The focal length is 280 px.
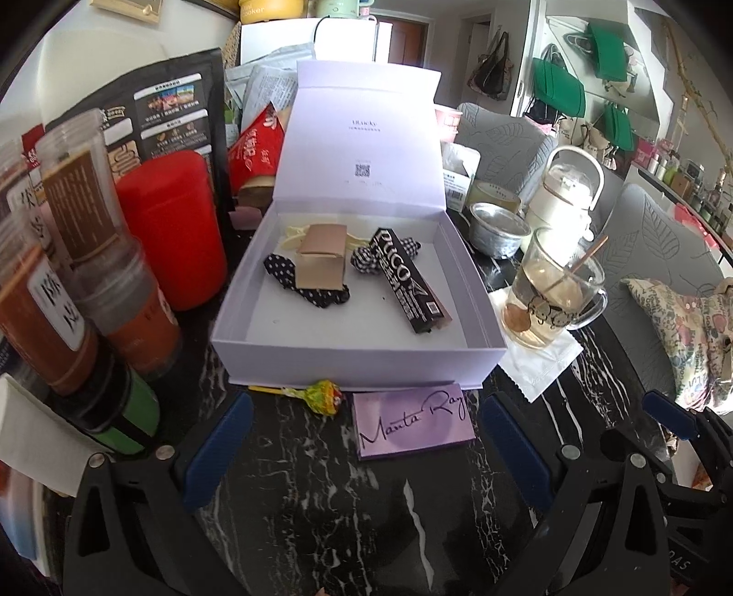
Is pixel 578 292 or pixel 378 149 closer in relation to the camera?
pixel 578 292

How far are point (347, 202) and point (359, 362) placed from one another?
0.719ft

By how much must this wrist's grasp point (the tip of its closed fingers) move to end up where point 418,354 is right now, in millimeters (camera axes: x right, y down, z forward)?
(37, -5, 59)

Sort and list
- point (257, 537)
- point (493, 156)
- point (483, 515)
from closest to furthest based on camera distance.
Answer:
1. point (257, 537)
2. point (483, 515)
3. point (493, 156)

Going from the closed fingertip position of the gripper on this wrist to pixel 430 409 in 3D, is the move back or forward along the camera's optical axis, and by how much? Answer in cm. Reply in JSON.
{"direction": "forward", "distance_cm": 7.0}

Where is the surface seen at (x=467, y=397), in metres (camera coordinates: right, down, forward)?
(0.089, 0.076, 0.226)

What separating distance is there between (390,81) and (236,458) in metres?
0.515

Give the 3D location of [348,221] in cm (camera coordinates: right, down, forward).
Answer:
(-2.1, -11.5, 34.9)

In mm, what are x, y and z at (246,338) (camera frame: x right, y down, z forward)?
(-109, 26, 242)

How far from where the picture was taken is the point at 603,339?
11.27 inches

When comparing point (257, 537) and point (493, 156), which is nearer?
point (257, 537)

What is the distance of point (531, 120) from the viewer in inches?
50.09

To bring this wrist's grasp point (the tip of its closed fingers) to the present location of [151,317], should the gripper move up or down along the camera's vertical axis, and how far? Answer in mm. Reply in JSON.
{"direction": "up", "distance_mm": 29}

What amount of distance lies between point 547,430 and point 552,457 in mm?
194

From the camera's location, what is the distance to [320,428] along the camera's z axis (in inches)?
7.85

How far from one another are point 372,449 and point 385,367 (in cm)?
5.9

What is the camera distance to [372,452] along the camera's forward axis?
17.6cm

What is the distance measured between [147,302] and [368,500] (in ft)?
0.728

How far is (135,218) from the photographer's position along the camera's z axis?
16.7 centimetres

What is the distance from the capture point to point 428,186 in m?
0.338

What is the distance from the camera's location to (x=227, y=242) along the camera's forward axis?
35.2 cm

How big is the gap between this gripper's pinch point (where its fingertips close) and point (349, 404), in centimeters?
9.4

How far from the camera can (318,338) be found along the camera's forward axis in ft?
0.828

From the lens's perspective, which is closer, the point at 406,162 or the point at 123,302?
the point at 123,302

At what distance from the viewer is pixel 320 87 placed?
1.117ft

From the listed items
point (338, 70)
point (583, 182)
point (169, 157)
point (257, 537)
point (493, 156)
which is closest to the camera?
point (257, 537)

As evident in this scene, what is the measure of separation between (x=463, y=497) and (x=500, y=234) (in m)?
0.308
